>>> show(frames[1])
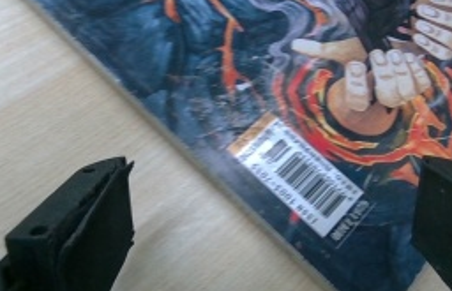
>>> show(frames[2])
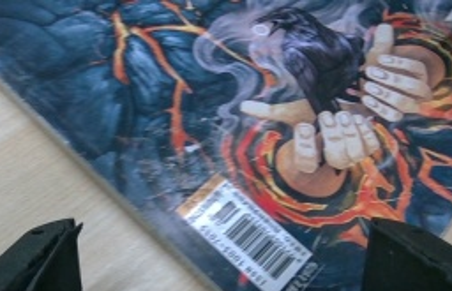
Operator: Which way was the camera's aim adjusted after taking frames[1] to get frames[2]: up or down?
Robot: up
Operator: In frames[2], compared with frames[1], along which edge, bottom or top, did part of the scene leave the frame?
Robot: bottom
